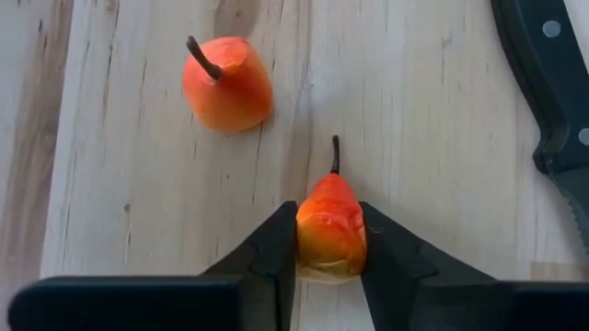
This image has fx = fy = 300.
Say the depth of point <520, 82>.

11.2cm

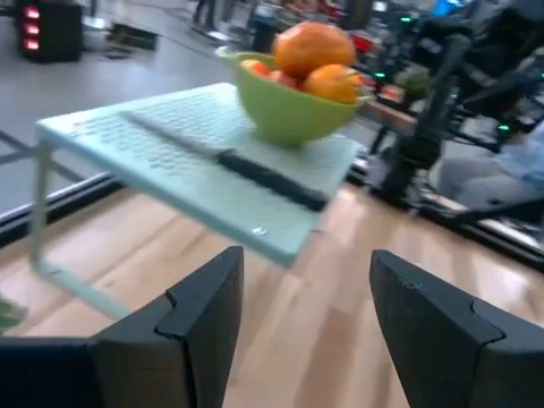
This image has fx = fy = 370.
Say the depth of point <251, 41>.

523.1cm

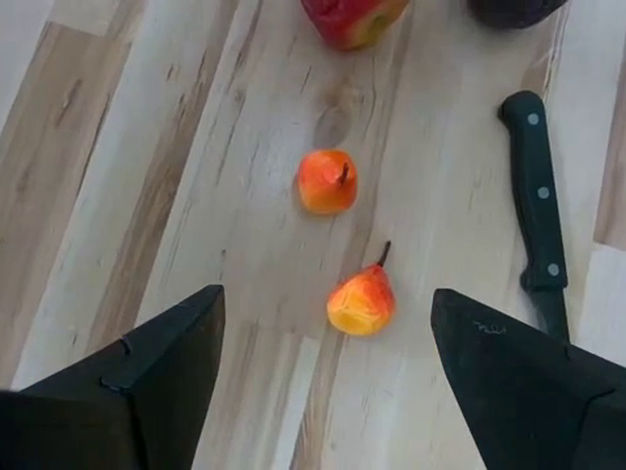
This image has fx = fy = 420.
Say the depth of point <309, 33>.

22.7cm

